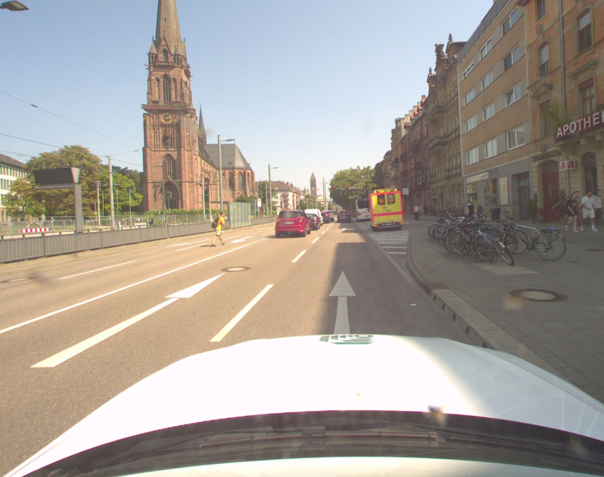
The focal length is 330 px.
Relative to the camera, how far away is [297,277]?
7794 millimetres

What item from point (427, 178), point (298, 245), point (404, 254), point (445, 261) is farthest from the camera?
point (427, 178)

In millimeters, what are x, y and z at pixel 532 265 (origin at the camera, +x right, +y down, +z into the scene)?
(5357, 625, 7124)

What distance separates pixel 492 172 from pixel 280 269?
25.7 m

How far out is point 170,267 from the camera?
10145mm

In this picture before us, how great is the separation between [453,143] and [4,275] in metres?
38.0

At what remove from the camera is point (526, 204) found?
2267 centimetres

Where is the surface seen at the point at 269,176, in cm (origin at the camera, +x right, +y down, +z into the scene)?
(-468, -944, 5097)

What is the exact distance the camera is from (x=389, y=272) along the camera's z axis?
7967mm

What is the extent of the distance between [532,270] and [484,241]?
1224 millimetres

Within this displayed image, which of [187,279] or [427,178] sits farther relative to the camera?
[427,178]

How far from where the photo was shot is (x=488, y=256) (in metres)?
8.45

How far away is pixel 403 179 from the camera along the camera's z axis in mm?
62180

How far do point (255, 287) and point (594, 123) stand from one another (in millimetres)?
17409

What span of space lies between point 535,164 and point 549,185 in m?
1.67

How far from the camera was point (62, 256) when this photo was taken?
1428 centimetres

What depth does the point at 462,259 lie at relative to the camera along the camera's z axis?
8.32m

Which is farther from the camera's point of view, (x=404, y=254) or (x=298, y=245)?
(x=298, y=245)

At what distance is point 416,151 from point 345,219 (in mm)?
21334

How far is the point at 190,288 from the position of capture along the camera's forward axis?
708 centimetres

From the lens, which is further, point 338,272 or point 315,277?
point 338,272

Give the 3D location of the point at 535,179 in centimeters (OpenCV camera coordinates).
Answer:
(1577, -390, 2021)

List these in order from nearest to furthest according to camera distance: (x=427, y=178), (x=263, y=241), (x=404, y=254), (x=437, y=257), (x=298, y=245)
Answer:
(x=437, y=257) < (x=404, y=254) < (x=298, y=245) < (x=263, y=241) < (x=427, y=178)
